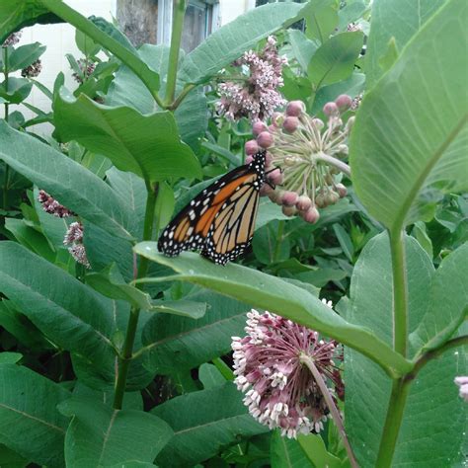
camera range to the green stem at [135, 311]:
645 millimetres.
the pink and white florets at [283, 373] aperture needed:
74 millimetres.
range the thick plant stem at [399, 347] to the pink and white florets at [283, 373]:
88 millimetres.
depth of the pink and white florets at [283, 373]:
529 millimetres.
